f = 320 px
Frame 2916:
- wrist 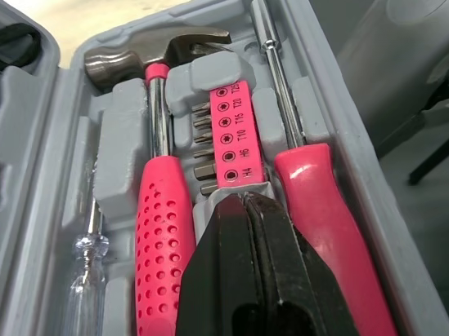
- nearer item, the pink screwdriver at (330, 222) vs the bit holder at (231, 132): the pink screwdriver
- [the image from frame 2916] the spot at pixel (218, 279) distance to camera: 2.4 inches
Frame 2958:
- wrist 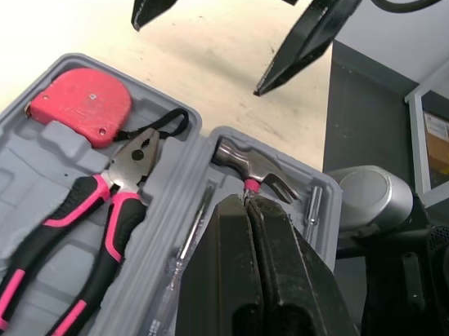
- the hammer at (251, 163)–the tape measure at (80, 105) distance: 5.1 inches
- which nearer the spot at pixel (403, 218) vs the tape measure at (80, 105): the tape measure at (80, 105)
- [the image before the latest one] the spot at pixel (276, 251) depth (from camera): 2.5 inches
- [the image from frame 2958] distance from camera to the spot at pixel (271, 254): 2.5 inches
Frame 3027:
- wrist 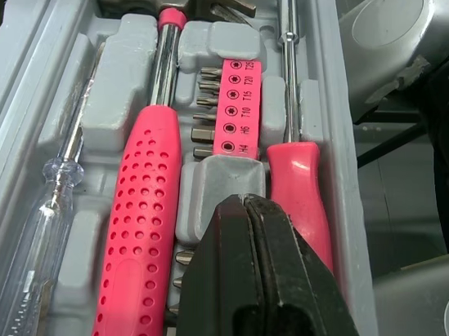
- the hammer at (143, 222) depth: 3.9 inches
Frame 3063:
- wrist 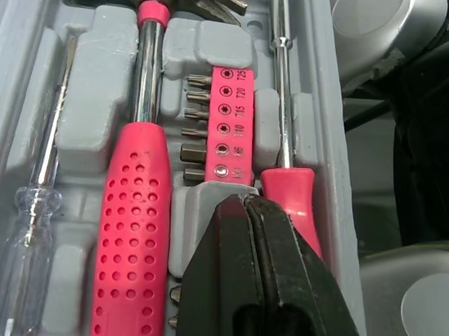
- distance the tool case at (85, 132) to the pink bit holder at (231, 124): 1.9 inches
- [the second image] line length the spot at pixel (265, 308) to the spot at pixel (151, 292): 5.4 inches
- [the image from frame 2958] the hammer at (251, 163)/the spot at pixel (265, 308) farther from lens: the hammer at (251, 163)
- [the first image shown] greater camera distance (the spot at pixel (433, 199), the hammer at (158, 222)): the spot at pixel (433, 199)
